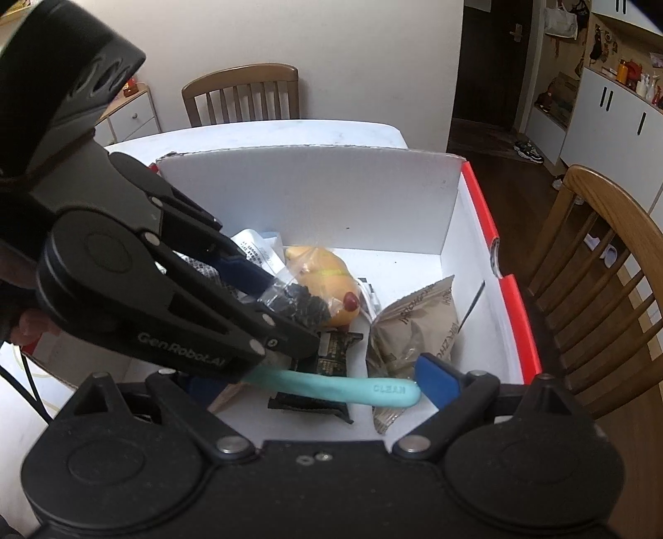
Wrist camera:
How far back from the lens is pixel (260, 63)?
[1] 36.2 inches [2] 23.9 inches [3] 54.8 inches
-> 1
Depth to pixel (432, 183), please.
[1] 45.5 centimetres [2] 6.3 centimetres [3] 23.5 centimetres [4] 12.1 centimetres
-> 3
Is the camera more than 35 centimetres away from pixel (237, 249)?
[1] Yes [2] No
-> 2
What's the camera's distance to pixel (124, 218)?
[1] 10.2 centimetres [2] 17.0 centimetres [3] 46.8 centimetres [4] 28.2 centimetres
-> 1
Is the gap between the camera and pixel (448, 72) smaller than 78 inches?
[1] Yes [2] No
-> 1
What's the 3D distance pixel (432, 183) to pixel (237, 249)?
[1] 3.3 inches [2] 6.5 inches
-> 2
